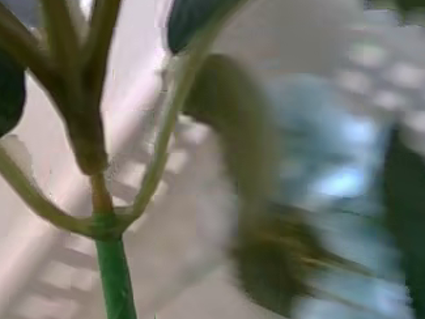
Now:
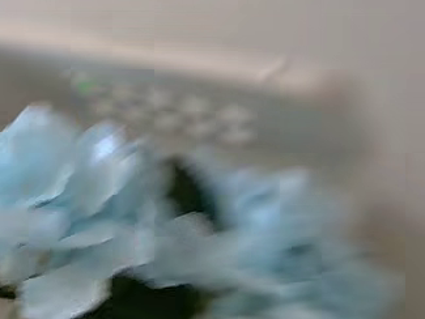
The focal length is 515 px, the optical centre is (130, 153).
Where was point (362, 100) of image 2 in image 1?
out of view
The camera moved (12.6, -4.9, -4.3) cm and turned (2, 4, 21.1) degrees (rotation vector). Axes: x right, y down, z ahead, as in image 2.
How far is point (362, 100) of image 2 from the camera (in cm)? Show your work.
Same point in image 1: out of view, so can't triangulate
Depth: about 37.1 cm
